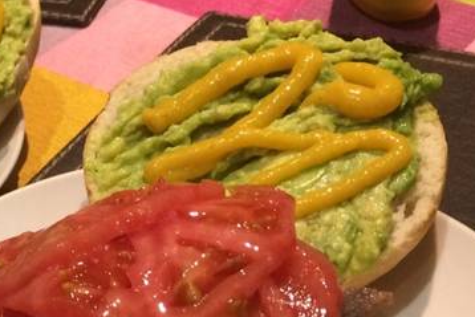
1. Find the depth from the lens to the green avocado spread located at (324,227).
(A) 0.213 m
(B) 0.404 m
(B)
